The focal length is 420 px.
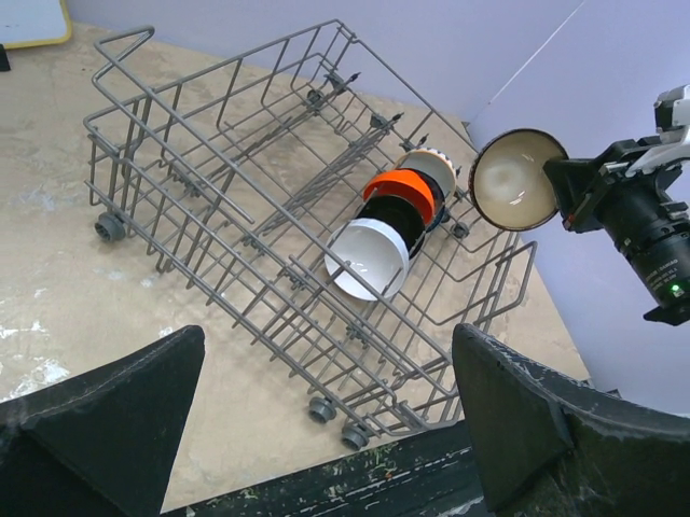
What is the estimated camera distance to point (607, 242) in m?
0.831

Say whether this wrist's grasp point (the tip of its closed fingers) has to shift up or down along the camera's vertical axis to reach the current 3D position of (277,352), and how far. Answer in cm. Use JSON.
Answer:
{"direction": "down", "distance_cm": 8.3}

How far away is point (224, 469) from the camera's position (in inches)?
17.32

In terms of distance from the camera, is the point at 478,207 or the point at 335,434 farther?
the point at 335,434

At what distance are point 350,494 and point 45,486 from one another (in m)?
0.484

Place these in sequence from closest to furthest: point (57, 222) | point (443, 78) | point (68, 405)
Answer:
point (68, 405) < point (57, 222) < point (443, 78)

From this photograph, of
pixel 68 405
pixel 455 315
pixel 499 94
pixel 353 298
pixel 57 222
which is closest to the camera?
pixel 68 405

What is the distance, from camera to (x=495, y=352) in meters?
0.111

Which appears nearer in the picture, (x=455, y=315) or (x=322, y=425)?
(x=322, y=425)

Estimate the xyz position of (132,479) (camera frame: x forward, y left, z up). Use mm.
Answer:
(99, 52, -52)

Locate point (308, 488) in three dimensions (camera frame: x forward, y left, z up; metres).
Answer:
(0.475, 0.047, -0.258)

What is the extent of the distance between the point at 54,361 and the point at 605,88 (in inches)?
40.33

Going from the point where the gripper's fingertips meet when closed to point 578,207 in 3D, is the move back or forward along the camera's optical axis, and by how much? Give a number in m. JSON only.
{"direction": "forward", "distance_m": 0.269}

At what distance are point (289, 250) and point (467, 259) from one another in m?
0.374

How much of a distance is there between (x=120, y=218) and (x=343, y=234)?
0.269 m

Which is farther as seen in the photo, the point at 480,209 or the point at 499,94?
the point at 499,94

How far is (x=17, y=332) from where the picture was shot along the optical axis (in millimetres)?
409

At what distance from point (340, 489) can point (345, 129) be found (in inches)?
24.58

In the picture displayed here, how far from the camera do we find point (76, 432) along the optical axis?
0.079 metres

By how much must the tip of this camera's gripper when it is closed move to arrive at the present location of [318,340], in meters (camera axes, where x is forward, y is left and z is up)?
(0.384, 0.032, -0.075)

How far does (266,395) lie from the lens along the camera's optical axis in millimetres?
499

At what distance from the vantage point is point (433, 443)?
58.6 cm

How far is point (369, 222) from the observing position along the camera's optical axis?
0.554m

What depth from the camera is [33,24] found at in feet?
1.819

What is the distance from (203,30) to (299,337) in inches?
22.15

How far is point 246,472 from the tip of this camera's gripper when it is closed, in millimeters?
377

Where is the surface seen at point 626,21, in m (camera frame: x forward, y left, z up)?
(0.809, -0.540, 0.471)
